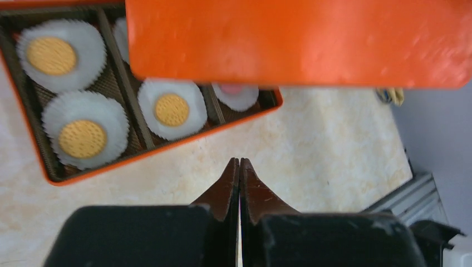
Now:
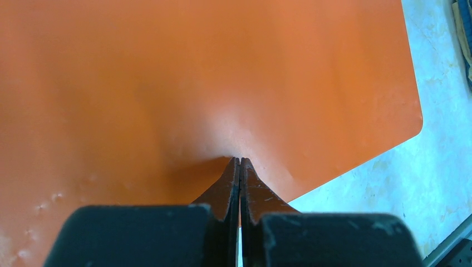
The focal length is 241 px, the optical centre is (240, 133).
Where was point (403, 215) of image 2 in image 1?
[327, 182]
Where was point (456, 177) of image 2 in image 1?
[374, 161]
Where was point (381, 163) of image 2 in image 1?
[305, 143]
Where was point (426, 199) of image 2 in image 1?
[347, 174]
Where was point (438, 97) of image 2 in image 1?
[352, 102]
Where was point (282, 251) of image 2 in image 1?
on the gripper
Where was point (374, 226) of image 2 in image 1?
on the gripper
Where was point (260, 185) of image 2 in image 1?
on the gripper
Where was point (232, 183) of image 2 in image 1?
on the gripper
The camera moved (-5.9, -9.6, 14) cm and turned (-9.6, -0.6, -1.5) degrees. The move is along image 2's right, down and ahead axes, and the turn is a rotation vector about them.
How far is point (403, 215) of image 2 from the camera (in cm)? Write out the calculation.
Match in image 1: (327, 182)
Lens distortion: small
Corrected for the turn = (327, 182) rotated by (9.6, 0.6, 1.5) degrees = (327, 143)
Parallax in x = 327 - 403 = -76 px
Pixels from centre = 327 - 240 = 87 px
Depth = (focal length · move right - pixels from centre · move ahead) / parallax = (241 · (-5.9) - 87 · 14) / (-76) = (-1421.9 - 1218) / (-76) = -2639.9 / (-76) = 34.7 cm
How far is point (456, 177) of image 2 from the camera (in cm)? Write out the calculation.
Match in image 1: (374, 161)
Lens distortion: small
Corrected for the turn = (374, 161) rotated by (9.6, 0.6, 1.5) degrees = (376, 124)
Parallax in x = 376 - 456 = -80 px
Pixels from centre = 376 - 240 = 136 px
Depth = (focal length · move right - pixels from centre · move ahead) / parallax = (241 · (-5.9) - 136 · 14) / (-80) = (-1421.9 - 1904) / (-80) = -3325.9 / (-80) = 41.6 cm
